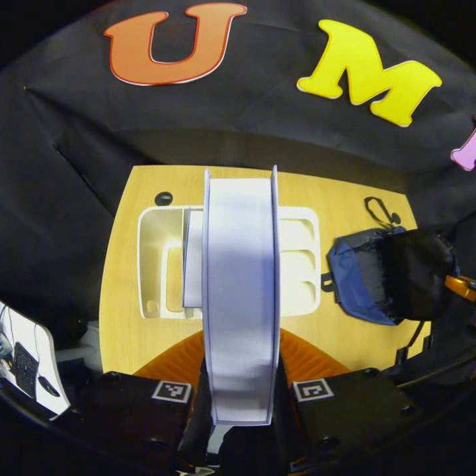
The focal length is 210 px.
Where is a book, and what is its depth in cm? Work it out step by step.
Position in the image: (240, 291)
Edges: (201, 299), (278, 297)
Apparent size = √((278 - 201)² + (299 - 297)²) = 77 px
Actual size ≈ 3.9 cm
Depth = focal length × actual size / apparent size = 210 × 3.9 / 77 = 10.6 cm
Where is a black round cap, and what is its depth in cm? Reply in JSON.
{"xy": [163, 197], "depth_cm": 55.2}
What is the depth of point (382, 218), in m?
0.590
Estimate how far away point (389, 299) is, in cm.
46.7
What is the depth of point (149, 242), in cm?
38.3
